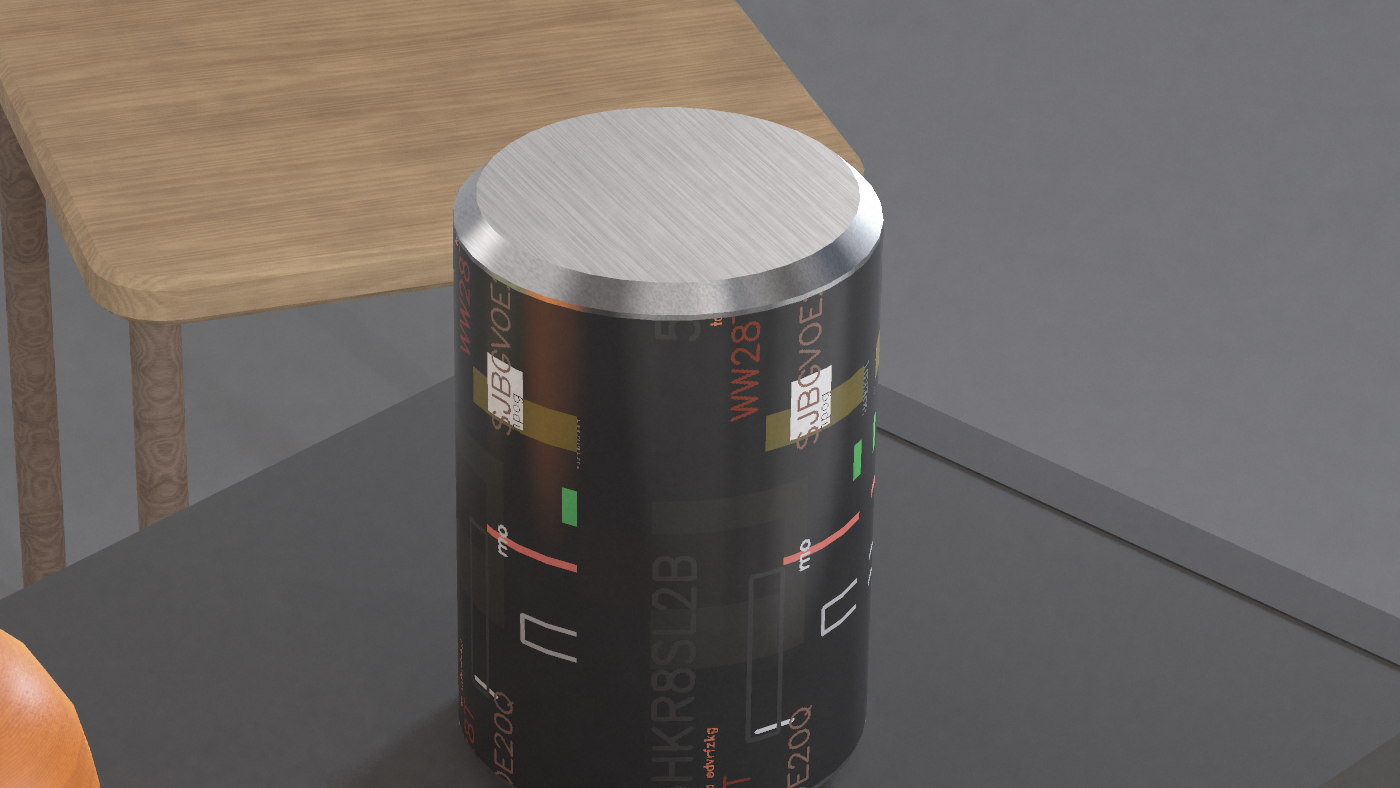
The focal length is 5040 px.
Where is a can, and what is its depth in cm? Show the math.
Pixel: (665, 453)
Opposite edges: (455, 447), (875, 447)
Size in pixels = 875 − 455 = 420 px
Real size ≈ 7.3 cm
Depth = focal length × real size ÷ size in pixels = 5040 × 7.3 ÷ 420 = 87.6 cm
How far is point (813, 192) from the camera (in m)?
0.866
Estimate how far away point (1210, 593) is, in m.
0.963
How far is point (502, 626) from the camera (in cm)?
88.0
